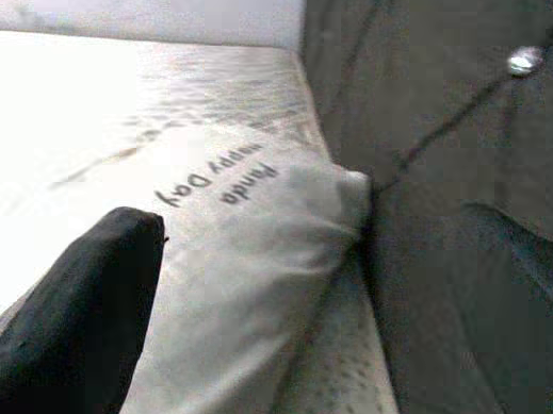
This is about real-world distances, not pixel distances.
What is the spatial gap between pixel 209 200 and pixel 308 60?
2.462 feet

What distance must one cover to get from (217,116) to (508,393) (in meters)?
0.85

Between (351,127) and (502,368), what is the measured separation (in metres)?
0.57

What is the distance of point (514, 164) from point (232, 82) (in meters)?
0.86

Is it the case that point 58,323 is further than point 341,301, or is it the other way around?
point 341,301

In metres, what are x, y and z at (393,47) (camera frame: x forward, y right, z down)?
(0.463, 0.126, -0.171)

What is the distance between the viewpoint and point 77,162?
720 mm

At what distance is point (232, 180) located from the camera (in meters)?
0.42

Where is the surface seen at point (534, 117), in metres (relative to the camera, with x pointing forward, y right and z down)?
(0.240, 0.142, -0.050)

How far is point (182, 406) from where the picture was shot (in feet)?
0.87

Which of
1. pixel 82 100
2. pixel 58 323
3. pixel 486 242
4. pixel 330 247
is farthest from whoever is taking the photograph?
pixel 82 100

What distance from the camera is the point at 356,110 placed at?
59.8 cm

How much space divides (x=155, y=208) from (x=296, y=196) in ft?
0.47

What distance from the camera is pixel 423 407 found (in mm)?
355

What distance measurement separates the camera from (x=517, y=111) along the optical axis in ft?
0.84

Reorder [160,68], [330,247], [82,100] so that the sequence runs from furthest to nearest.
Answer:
[160,68] → [82,100] → [330,247]

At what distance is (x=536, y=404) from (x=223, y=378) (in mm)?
247

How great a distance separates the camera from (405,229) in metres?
0.41

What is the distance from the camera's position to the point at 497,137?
0.27 meters

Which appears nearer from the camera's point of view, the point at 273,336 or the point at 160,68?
the point at 273,336

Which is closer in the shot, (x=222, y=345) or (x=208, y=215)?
(x=222, y=345)

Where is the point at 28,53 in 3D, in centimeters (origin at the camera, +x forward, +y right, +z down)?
(106.8, -61.8, -38.2)

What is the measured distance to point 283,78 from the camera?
1.08 meters
